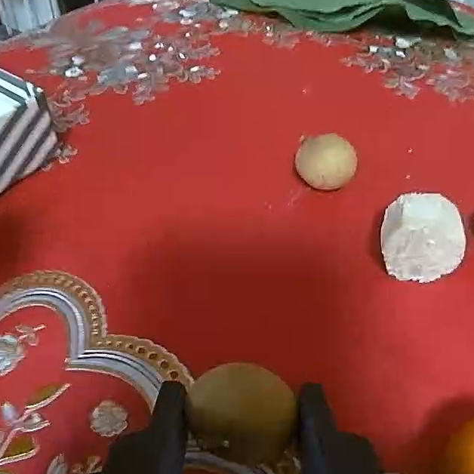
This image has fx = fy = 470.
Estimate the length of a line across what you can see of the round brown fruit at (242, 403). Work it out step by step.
True span ≈ 2.6 cm
Edge pixels: (242, 362), (242, 464)
Span in the image = 464 - 362 = 102 px
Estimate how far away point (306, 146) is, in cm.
18.3
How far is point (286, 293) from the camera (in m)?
0.161
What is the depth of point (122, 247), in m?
0.177
